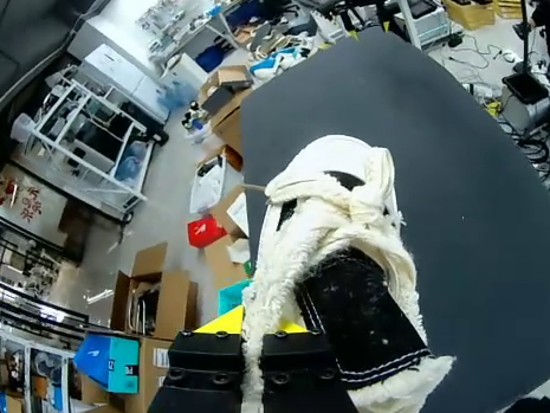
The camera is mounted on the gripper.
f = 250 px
I'd like the distance from the camera to pixel 402,96.
(A) 0.8 feet
(B) 1.2 feet
(C) 1.8 feet

C

Tell me which of pixel 91,143 and pixel 280,323 sits nearer to the lens.
(A) pixel 280,323
(B) pixel 91,143

A

What's the z-distance of pixel 159,121 from the camera?
(A) 24.3 feet
(B) 48.8 feet
(C) 12.1 feet

C

Which object has the greater depth, pixel 215,36 or pixel 50,263?
(A) pixel 215,36
(B) pixel 50,263

A

What's the z-distance of pixel 450,266 from the camera?
(A) 1.1 feet
(B) 1.9 feet

A

Work out how far pixel 50,263 is from pixel 280,323.
(A) 6.4 feet
(B) 13.0 feet

B

